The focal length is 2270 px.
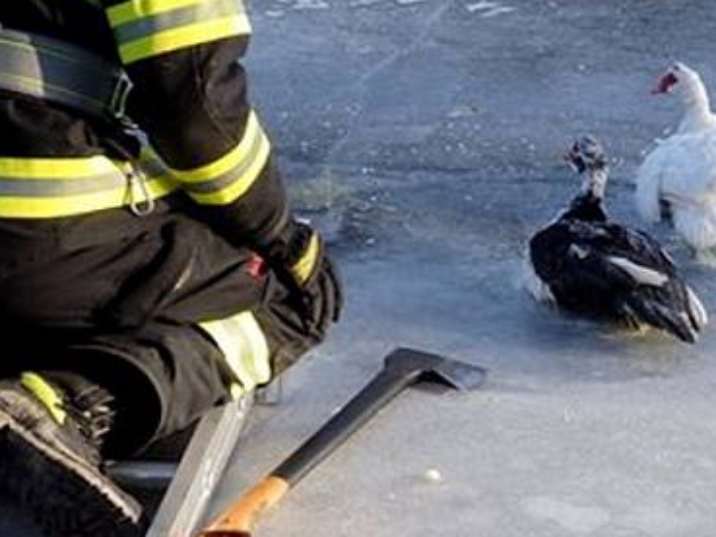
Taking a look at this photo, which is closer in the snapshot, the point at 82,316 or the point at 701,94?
the point at 82,316

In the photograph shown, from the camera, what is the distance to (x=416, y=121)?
610 centimetres

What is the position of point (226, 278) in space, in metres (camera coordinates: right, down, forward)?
(-0.24, 0.02, 4.11)

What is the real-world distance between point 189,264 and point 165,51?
49 cm

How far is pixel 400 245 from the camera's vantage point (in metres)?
5.23

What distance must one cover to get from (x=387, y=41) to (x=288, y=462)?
2992mm

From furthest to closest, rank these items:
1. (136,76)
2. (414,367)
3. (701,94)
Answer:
(701,94) → (414,367) → (136,76)

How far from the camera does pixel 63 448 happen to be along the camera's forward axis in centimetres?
365

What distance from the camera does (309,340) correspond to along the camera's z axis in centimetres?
430

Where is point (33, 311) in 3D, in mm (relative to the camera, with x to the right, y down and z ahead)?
(-545, 71, 3848)

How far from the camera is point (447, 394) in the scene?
174 inches

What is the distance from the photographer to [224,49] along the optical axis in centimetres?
371

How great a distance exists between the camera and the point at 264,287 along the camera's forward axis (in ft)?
13.8

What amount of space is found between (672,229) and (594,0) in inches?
87.1

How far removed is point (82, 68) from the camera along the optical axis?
148 inches

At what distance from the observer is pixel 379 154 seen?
5.84 metres

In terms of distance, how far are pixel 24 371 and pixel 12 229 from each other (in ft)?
0.92

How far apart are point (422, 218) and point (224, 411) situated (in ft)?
4.72

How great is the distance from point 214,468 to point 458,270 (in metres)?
1.28

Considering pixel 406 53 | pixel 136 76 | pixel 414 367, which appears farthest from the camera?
pixel 406 53

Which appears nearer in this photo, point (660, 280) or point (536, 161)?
point (660, 280)

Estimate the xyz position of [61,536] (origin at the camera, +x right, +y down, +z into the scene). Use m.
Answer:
(-0.47, 0.42, 3.65)

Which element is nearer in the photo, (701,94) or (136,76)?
(136,76)
